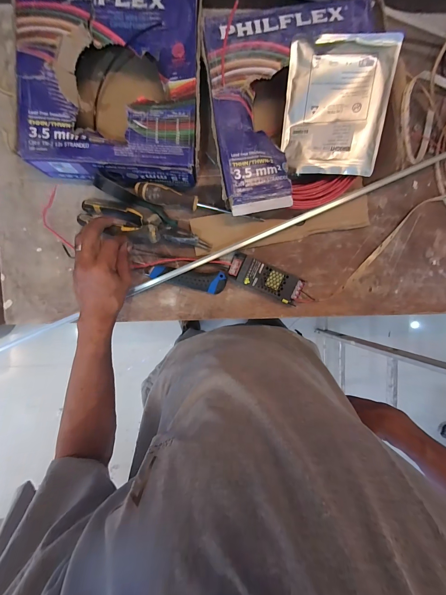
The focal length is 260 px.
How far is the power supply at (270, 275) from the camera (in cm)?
47.0
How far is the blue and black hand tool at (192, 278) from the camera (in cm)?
46.6
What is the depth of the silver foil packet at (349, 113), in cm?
39.8
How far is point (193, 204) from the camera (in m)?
0.434
